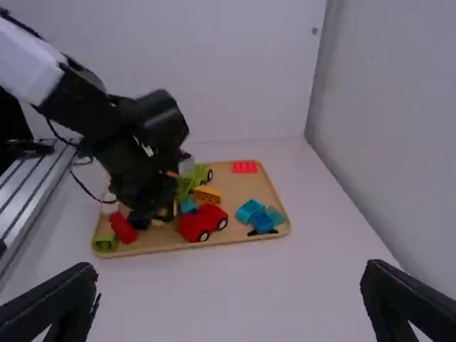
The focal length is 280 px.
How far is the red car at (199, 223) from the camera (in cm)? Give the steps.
Actual size ≈ 9.2 cm
Opposite edges: (182, 235), (221, 209)
Size in the image = √((221 - 182)² + (235 - 209)²) = 47 px
Distance = focal length × actual size / size in the image = 280 × 9.2 / 47 = 54.8 cm
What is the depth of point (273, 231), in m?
0.54
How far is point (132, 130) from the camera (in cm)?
36.0
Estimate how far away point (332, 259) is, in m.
0.50
